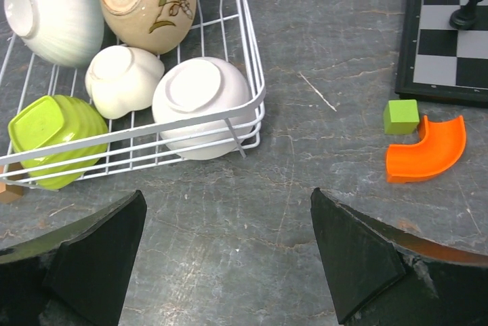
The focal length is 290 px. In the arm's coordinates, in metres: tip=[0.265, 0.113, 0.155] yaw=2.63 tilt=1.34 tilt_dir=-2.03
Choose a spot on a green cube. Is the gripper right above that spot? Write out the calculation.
Green cube: pixel (400, 113)
Where the gripper would land: (261, 247)
Gap right in the picture ≈ 0.140 m
Gap up in the picture ≈ 0.113 m
Picture right, in the arm's axes = (cos(yaw), sin(yaw)) = (cos(2.63), sin(2.63)) = (-0.872, 0.490)
Picture up, in the arm's axes = (-sin(yaw), cos(yaw)) = (-0.490, -0.872)
Move = gap right * picture right + gap up * picture up = 0.140 * (-0.872, 0.490) + 0.113 * (-0.490, -0.872) = (-0.177, -0.030) m
Target = tip + move = (0.265, 0.113) + (-0.177, -0.030) = (0.088, 0.083) m
Length of the move = sqrt((-0.177)^2 + (-0.030)^2) = 0.180 m
Lined up (within 0.02 m)? 0.180 >= 0.02, so no
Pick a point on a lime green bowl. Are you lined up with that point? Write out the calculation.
Lime green bowl: pixel (59, 120)
Where the gripper would land: (261, 247)
Gap right in the picture ≈ -0.196 m
Gap up in the picture ≈ 0.122 m
Picture right, in the arm's axes = (cos(yaw), sin(yaw)) = (cos(2.63), sin(2.63)) = (-0.872, 0.490)
Picture up, in the arm's axes = (-sin(yaw), cos(yaw)) = (-0.490, -0.872)
Move = gap right * picture right + gap up * picture up = -0.196 * (-0.872, 0.490) + 0.122 * (-0.490, -0.872) = (0.111, -0.202) m
Target = tip + move = (0.265, 0.113) + (0.111, -0.202) = (0.376, -0.089) m
Length of the move = sqrt(0.111^2 + (-0.202)^2) = 0.230 m
Lined up (within 0.02 m)? 0.230 >= 0.02, so no
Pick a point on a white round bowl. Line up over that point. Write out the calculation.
White round bowl: pixel (61, 27)
Where the gripper would land: (261, 247)
Gap right in the picture ≈ -0.204 m
Gap up in the picture ≈ 0.230 m
Picture right, in the arm's axes = (cos(yaw), sin(yaw)) = (cos(2.63), sin(2.63)) = (-0.872, 0.490)
Picture up, in the arm's axes = (-sin(yaw), cos(yaw)) = (-0.490, -0.872)
Move = gap right * picture right + gap up * picture up = -0.204 * (-0.872, 0.490) + 0.230 * (-0.490, -0.872) = (0.065, -0.301) m
Target = tip + move = (0.265, 0.113) + (0.065, -0.301) = (0.330, -0.188) m
Length of the move = sqrt(0.065^2 + (-0.301)^2) = 0.308 m
Already lined up (within 0.02 m)? 0.308 >= 0.02, so no
